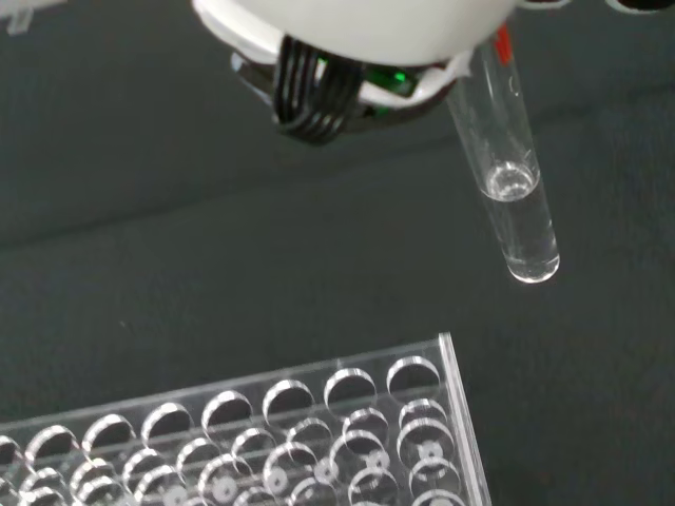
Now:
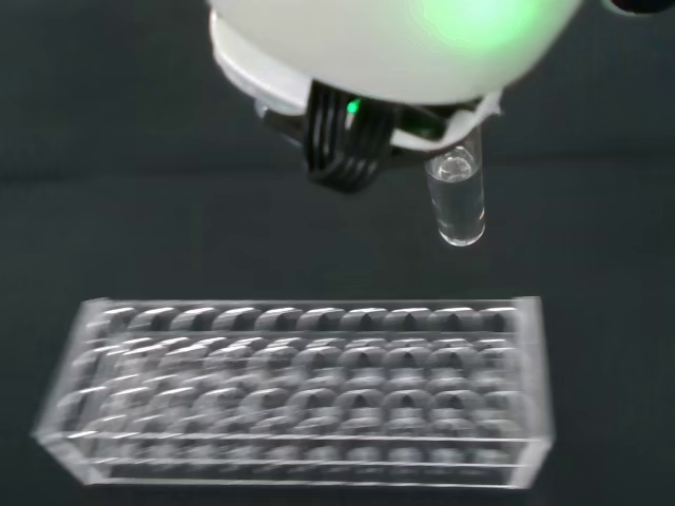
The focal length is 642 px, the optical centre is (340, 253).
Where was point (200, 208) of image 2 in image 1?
[51, 284]
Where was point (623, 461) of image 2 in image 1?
out of view
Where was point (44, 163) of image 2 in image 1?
out of view
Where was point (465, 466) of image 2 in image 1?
out of view
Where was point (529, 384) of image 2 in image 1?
[464, 465]
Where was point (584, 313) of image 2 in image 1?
[542, 333]
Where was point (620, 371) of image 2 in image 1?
[602, 406]
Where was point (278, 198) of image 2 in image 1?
[146, 253]
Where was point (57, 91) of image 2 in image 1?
out of view
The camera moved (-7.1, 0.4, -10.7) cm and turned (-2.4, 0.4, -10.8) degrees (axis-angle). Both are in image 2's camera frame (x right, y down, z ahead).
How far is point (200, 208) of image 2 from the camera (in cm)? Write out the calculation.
Match in image 1: (51, 284)
Lens distortion: small
With the camera's turn undone = (51, 284) rotated by (2.4, -0.4, 10.8) degrees = (47, 202)
Disparity in x = 47 − 200 = -153 px
Pixels from centre = 47 − 340 = -293 px
Depth = (focal length × move right − pixels from centre × move ahead) ÷ disparity = (642 × (-7.1) − (-293) × (-10.7)) ÷ (-153) = (-4558.2 − 3135.1) ÷ (-153) = -7693.3 ÷ (-153) = 50.3 cm
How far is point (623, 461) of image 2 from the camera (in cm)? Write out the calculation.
Match in image 1: out of view, so can't triangulate
Depth by eye ≈ 36.5 cm
